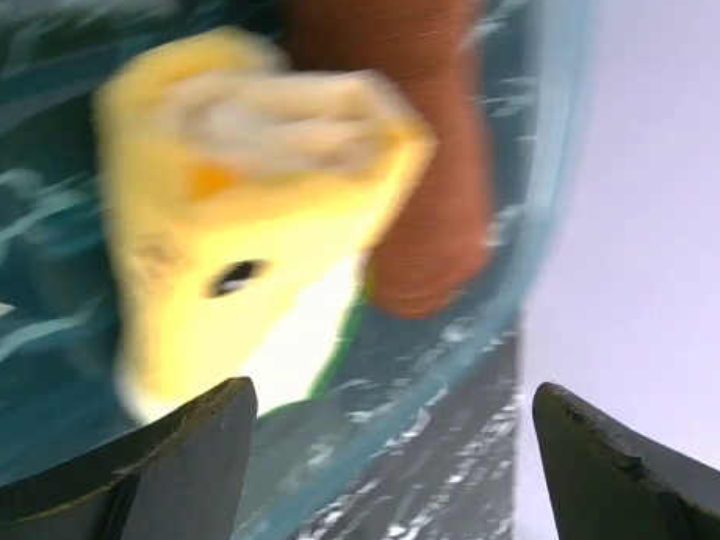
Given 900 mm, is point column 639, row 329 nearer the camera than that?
Yep.

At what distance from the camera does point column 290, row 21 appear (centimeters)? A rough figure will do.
Depth: 24 cm.

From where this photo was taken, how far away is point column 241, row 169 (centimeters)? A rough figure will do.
It's 18 cm away.

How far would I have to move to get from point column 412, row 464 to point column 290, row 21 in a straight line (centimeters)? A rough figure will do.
It's about 36 cm.

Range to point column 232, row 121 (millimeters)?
The camera is 189 mm from point column 232, row 121.

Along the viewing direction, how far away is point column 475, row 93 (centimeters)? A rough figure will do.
37 cm, roughly.

